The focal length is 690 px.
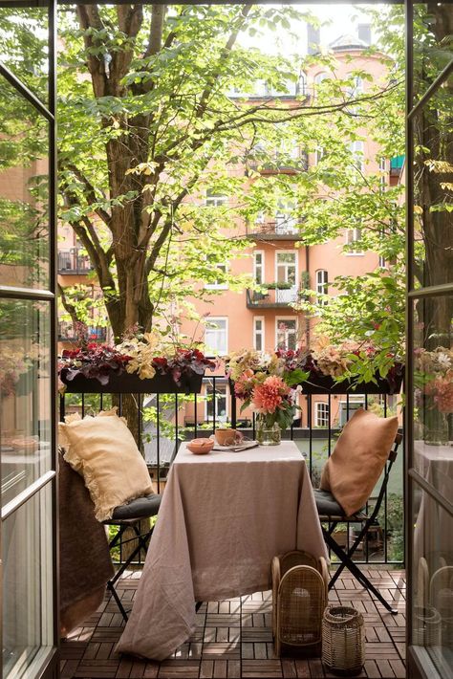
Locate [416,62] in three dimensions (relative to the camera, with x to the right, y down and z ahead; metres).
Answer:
(0.62, -0.91, 2.27)

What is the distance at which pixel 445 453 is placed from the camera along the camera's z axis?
192 cm

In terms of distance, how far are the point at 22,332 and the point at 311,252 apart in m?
17.0

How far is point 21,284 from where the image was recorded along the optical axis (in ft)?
6.83

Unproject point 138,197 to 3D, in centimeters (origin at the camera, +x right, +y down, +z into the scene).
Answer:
(-91, -146, 711)

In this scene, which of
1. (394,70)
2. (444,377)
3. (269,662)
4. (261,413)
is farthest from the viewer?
(394,70)

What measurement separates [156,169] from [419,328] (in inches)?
210

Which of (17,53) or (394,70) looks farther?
(394,70)

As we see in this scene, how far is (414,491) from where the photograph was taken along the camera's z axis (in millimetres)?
2312

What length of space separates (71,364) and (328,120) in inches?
226

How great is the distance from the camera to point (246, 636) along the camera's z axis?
3195 millimetres

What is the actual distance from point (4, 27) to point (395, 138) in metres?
6.36

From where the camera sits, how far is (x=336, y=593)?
3670 millimetres

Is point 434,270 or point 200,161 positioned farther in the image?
point 200,161

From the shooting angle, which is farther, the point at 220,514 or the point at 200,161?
the point at 200,161

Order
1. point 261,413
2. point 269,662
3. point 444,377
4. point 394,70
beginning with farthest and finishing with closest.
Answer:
point 394,70 > point 261,413 > point 269,662 > point 444,377

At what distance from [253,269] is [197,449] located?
15908 millimetres

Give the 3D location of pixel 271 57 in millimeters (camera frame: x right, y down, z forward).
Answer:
(492, -3053, 7512)

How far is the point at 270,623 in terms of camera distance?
3348 mm

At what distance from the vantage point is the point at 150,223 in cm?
738

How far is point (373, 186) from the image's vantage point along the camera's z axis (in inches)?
331

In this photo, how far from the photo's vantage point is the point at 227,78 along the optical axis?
7.22m

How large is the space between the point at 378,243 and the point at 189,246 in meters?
2.44
